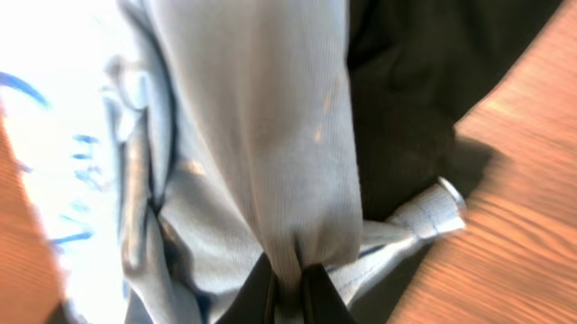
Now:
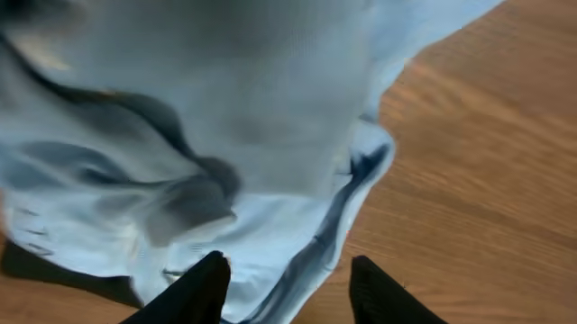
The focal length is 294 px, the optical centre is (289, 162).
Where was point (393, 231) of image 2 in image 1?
out of view
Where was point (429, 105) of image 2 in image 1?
[537, 245]
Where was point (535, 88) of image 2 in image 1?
out of view
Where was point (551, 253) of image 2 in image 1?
out of view
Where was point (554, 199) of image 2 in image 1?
out of view
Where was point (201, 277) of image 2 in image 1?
on the gripper
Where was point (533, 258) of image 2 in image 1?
out of view
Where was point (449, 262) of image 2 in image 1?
out of view
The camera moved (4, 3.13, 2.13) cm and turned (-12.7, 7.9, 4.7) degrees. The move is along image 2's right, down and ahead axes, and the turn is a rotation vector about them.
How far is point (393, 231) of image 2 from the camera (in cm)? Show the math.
In image 1: out of view, so can't triangulate
Depth ~ 22.8 cm
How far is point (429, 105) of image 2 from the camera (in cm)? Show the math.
In image 1: (537, 245)
Lens distortion: small
Corrected for the turn = (537, 245) rotated by (12.7, -7.9, -4.7) degrees = (472, 157)
Shift in y = 157 - 105 = 52 px
Pixels from centre = 157 - 162 = -5 px
Depth = (focal length * move down - pixels from centre * move ahead) / shift = (294 * 3.13 - (-5) * 2.13) / 52 = (920.22 - (-10.65)) / 52 = 930.87 / 52 = 17.9 cm
